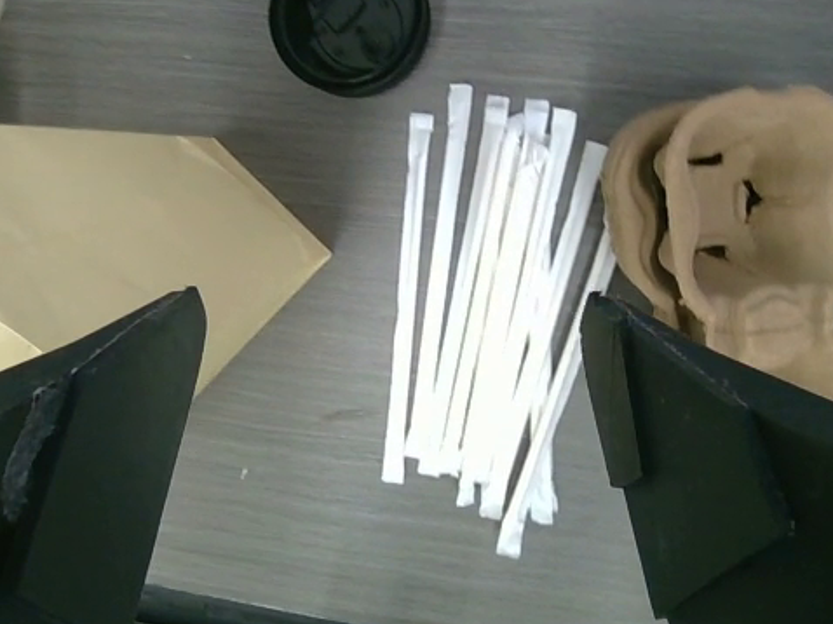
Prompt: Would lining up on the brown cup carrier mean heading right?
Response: Yep.

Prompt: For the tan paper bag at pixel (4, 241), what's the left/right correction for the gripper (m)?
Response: 0.119 m left.

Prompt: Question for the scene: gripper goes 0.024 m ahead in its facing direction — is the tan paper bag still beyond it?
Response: Yep.

